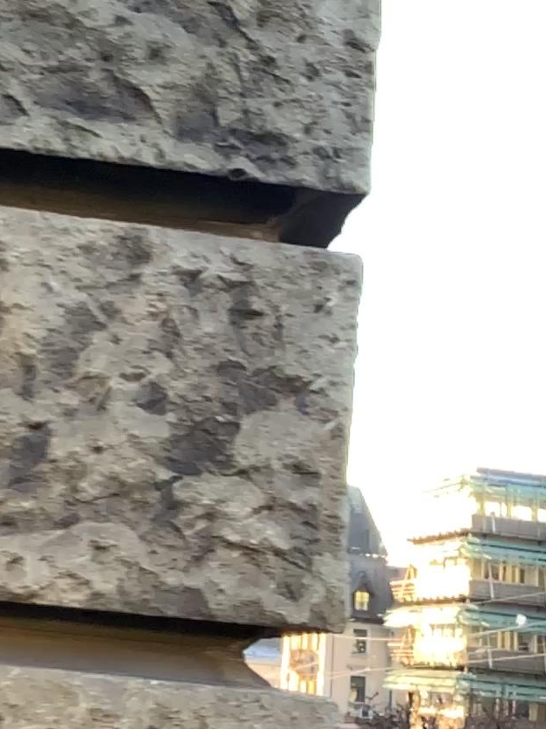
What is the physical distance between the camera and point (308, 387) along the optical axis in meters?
1.60

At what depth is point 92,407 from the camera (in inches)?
60.5

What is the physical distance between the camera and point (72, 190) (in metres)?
1.64

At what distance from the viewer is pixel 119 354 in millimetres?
1555

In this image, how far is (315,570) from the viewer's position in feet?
5.12

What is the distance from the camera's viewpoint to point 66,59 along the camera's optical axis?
5.30 feet

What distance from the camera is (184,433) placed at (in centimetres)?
155

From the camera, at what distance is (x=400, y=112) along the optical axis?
172 cm

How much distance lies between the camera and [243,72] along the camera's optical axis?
5.41ft

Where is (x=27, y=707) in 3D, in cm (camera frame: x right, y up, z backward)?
(-25, -35, -145)
